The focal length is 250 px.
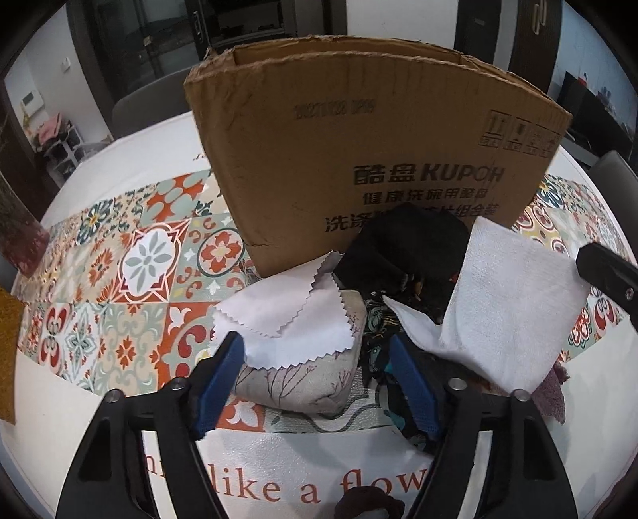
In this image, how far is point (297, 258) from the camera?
17.0 cm

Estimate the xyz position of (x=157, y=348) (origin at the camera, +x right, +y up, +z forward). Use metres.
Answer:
(-0.135, -0.065, 0.170)

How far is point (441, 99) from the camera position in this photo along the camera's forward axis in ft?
0.253

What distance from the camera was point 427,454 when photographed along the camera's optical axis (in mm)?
120

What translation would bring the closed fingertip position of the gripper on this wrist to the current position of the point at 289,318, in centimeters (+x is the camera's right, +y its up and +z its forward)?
(-1.6, 0.7, 1.4)

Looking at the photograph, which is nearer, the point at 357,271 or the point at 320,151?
the point at 320,151

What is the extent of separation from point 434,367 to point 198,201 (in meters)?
0.278

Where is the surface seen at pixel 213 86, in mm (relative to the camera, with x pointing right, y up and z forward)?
(-38, 68, 65)

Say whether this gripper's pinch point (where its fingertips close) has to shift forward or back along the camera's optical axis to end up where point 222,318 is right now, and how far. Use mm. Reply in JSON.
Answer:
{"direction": "forward", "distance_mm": 29}

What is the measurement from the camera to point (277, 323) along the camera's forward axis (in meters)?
0.144

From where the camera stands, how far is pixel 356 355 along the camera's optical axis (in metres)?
0.120

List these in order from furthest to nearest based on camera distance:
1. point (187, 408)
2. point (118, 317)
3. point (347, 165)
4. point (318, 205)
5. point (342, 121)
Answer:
point (118, 317), point (318, 205), point (347, 165), point (342, 121), point (187, 408)

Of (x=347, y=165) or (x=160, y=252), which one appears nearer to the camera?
(x=347, y=165)

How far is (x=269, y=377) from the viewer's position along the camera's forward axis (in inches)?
4.67

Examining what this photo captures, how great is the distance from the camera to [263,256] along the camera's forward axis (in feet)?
0.532

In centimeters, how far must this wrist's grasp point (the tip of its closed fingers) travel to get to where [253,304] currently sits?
5.2

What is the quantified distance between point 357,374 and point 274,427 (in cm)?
6.8

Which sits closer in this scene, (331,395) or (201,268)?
(331,395)

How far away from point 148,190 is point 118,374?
10.17 inches

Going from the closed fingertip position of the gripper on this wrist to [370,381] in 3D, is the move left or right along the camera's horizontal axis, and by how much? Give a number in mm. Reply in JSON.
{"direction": "right", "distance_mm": 37}

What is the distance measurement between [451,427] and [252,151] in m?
0.124

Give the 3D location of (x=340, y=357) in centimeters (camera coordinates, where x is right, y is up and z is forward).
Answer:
(1.2, -4.2, 11.6)

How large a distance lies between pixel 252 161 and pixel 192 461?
11.1cm

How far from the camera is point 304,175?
11.0cm

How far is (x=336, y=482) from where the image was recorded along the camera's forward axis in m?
0.117

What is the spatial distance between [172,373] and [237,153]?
168 mm

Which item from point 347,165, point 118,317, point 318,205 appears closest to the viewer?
point 347,165
